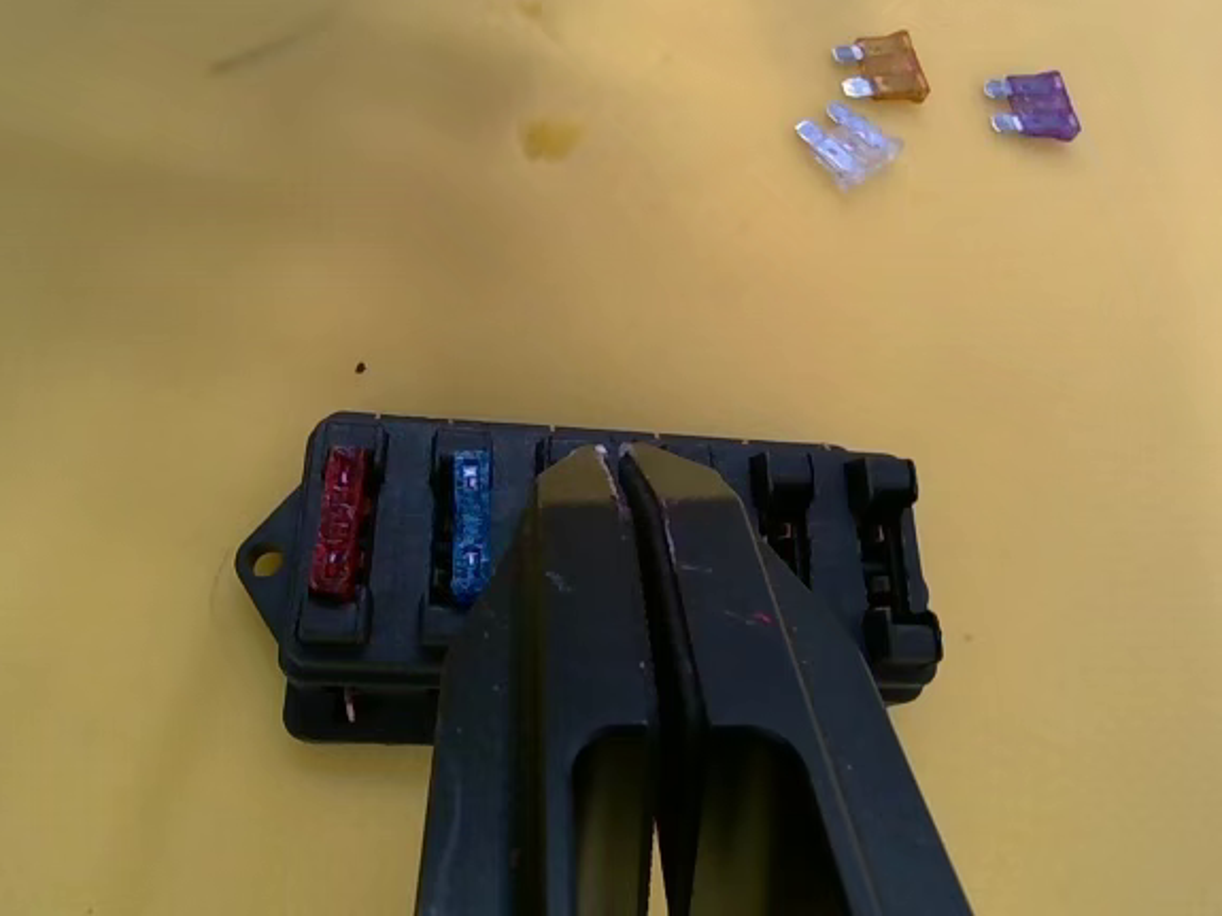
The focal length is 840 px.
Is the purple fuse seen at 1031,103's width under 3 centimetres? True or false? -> true
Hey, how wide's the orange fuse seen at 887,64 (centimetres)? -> 1.7 centimetres
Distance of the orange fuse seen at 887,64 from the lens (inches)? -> Around 7.5 inches.
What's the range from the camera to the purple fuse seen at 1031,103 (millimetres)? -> Looks like 195 millimetres.
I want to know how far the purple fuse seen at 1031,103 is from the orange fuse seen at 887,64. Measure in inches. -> They're about 1.5 inches apart.
